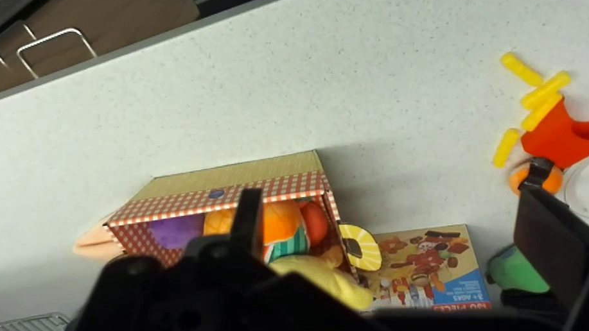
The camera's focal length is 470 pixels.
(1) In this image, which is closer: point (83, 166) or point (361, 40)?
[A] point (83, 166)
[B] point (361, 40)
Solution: B
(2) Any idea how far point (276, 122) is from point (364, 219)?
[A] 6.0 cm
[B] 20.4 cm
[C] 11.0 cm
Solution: B
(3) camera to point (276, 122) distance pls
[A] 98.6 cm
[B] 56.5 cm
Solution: B
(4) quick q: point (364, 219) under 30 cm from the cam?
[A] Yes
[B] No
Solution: B
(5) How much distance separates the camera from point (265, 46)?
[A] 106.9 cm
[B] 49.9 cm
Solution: B
